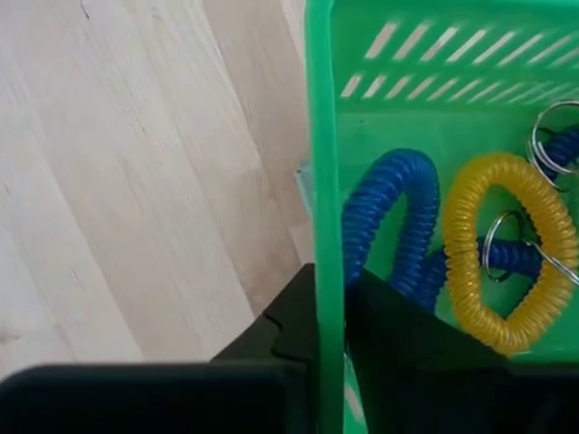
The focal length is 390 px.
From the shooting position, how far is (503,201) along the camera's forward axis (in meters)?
0.15

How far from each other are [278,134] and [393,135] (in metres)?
0.13

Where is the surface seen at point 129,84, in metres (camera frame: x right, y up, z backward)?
(-0.107, 0.088, -0.263)

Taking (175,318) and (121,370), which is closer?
(121,370)

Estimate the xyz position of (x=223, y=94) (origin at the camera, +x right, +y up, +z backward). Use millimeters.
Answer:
(-44, 83, -265)

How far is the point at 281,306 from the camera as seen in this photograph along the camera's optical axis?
0.08 meters

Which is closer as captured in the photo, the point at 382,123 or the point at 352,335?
the point at 352,335

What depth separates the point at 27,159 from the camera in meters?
0.27

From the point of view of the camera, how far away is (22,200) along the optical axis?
27.8 cm

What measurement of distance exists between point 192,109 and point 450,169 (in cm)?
18.2

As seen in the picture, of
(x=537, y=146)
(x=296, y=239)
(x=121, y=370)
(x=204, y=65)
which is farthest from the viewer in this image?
(x=296, y=239)

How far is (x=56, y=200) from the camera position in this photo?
0.28 meters

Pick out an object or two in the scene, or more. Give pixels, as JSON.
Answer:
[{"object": "green slotted plastic basket", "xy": [422, 48]}]

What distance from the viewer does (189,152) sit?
10.74 inches

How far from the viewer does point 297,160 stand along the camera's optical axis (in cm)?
27.5

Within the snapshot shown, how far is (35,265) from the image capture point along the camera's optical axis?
0.29 metres

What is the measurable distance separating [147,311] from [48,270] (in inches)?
3.01

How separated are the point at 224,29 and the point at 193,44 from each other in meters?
0.02
